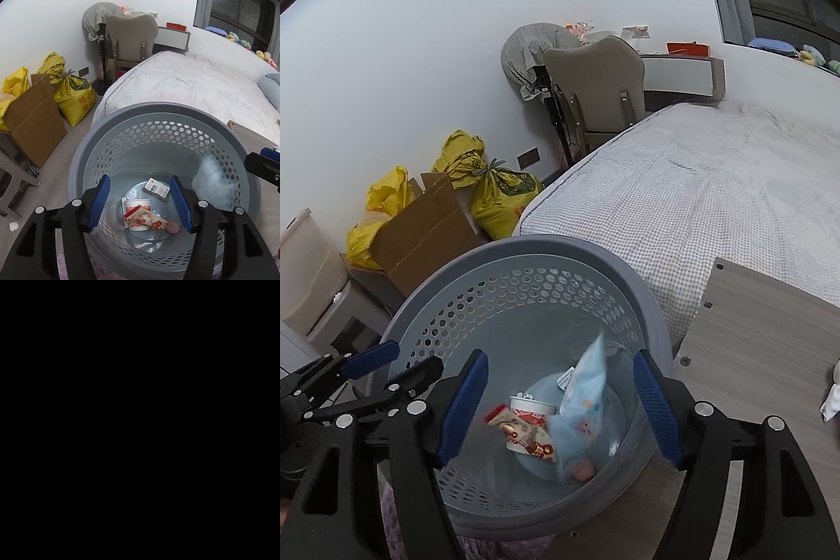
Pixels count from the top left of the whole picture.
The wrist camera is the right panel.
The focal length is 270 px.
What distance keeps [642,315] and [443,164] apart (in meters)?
1.171

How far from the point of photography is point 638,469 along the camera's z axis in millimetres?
110

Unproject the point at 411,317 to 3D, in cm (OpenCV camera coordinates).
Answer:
(-15.8, 3.8, 24.8)

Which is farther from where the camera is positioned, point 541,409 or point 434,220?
point 434,220

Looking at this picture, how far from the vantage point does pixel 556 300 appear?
0.992ft

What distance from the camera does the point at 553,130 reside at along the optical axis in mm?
1515

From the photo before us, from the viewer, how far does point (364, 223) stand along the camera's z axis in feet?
2.284

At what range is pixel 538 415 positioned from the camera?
0.327 metres

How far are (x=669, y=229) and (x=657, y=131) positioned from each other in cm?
52.9

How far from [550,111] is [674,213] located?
1.126 meters

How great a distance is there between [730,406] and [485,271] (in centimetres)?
26.2

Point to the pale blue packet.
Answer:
(587,388)

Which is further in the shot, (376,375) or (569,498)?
(376,375)

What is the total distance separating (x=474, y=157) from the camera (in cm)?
107.5

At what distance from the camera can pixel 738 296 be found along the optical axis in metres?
0.193

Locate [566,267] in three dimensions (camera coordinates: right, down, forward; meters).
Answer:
(0.006, -0.013, 0.257)

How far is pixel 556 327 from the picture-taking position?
1.100ft

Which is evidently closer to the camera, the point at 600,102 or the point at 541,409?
the point at 541,409
